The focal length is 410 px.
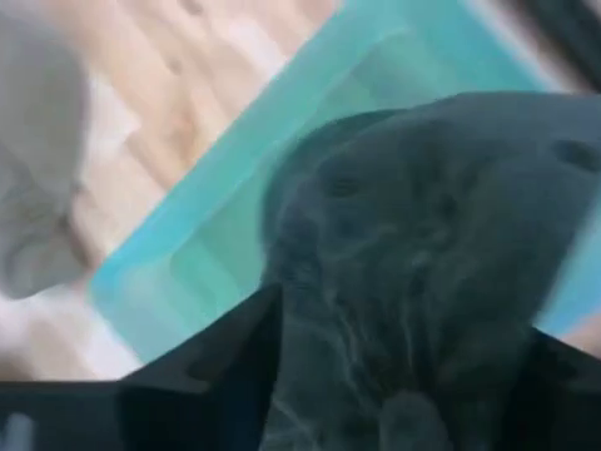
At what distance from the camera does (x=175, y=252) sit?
0.302m

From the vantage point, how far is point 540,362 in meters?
0.062

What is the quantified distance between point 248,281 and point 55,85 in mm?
191

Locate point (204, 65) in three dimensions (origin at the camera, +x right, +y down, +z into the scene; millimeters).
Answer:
(-65, -109, 279)

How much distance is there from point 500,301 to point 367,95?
203 millimetres

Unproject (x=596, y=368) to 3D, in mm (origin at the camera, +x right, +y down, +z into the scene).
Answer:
(46, 22, 60)

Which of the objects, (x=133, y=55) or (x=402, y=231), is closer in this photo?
(x=402, y=231)

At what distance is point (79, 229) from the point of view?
0.320m

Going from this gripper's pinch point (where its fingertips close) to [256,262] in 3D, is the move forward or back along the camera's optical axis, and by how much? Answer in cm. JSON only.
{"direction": "forward", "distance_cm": 17.9}

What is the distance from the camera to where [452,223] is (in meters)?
0.090

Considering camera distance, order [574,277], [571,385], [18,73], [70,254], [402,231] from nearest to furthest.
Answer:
[571,385] → [402,231] → [574,277] → [18,73] → [70,254]

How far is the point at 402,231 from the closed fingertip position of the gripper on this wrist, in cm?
2.3

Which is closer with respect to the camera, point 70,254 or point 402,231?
point 402,231

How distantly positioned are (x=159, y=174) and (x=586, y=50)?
279 mm

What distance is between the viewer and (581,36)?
21.6 centimetres

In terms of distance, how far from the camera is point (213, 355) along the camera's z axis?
66 mm

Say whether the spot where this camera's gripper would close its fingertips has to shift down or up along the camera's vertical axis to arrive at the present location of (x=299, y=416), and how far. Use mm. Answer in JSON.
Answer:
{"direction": "down", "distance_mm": 30}

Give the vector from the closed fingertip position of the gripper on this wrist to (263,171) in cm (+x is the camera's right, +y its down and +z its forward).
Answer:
(-4.0, -5.6, 16.9)

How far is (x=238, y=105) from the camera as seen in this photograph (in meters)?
0.277

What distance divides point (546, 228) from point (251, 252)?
0.741 ft

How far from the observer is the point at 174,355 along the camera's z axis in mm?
67

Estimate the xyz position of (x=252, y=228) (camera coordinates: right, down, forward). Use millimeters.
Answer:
(-33, 2, 285)

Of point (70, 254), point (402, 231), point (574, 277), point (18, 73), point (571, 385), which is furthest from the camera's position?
point (70, 254)

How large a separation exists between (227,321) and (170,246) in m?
0.236

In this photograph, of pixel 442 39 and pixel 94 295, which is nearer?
pixel 442 39

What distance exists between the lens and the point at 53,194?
1.003 feet

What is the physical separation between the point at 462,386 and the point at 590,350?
0.227 metres
